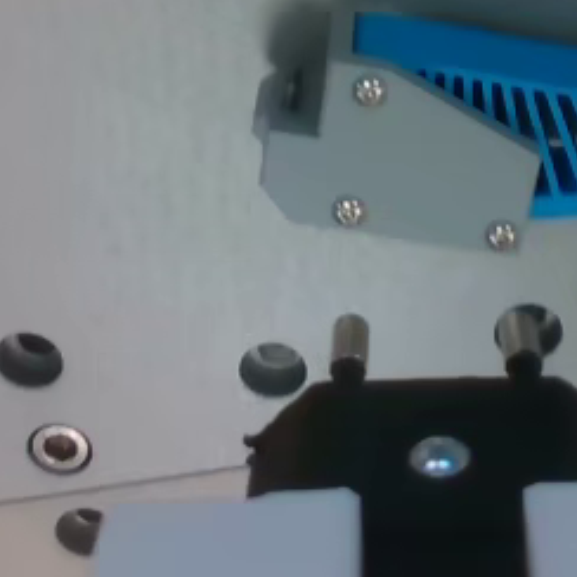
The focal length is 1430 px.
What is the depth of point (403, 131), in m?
0.315
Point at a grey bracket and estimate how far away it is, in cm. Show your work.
Pixel: (389, 159)
Endpoints: (270, 78), (502, 249)
Apparent size = √((502 − 270)² + (249 − 78)²) = 288 px
Actual size ≈ 6.8 cm
Depth = focal length × actual size ÷ apparent size = 1430 × 6.8 ÷ 288 = 33.8 cm
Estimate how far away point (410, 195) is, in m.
0.322
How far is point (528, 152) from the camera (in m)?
0.318
